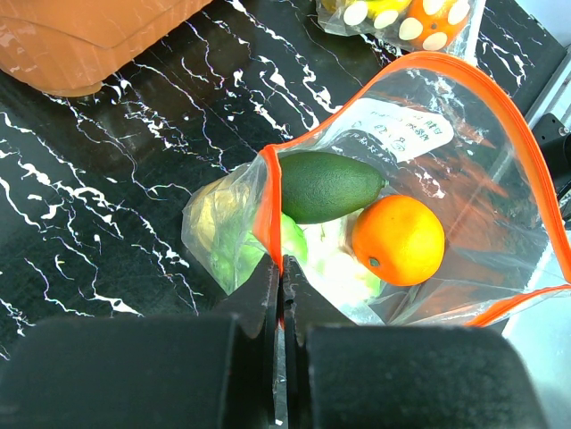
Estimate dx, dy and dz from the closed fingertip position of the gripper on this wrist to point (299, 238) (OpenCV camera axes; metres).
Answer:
(0.011, -0.004, 0.105)

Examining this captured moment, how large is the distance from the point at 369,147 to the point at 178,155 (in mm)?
216

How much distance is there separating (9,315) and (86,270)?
6.9 centimetres

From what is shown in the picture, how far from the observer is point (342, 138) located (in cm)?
23.4

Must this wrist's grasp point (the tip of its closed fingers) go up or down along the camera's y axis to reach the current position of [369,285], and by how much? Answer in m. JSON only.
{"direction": "down", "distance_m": 0.041}

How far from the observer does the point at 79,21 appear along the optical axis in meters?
0.26

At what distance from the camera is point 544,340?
44.4cm

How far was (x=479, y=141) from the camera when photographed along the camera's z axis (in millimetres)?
194

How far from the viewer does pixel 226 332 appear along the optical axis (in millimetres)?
39

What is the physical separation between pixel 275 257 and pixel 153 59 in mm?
352

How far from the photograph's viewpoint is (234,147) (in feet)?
1.27

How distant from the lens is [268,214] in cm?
12.3

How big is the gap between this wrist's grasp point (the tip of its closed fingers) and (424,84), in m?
0.11

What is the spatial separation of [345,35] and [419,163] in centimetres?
27.4

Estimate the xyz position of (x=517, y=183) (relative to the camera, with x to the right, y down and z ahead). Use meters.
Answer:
(0.127, -0.019, 0.190)

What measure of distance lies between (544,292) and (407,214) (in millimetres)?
105

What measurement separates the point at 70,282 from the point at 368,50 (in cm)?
44.5

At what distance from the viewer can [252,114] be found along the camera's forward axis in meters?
0.40

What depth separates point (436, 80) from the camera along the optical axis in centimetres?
17.0

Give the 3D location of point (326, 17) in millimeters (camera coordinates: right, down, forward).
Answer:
(49, -244, 421)

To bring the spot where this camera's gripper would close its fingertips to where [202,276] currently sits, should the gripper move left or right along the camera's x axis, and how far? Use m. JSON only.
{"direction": "left", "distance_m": 0.083}

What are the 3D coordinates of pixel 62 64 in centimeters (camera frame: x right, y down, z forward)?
(-19.2, -13.1, 29.5)

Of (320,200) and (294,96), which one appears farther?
(294,96)

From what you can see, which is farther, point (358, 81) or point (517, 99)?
point (517, 99)

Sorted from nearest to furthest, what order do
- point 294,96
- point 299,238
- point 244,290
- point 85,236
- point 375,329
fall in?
1. point 375,329
2. point 244,290
3. point 299,238
4. point 85,236
5. point 294,96

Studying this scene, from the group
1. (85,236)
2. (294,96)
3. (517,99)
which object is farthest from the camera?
(517,99)

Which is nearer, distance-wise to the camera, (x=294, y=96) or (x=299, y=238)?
(x=299, y=238)
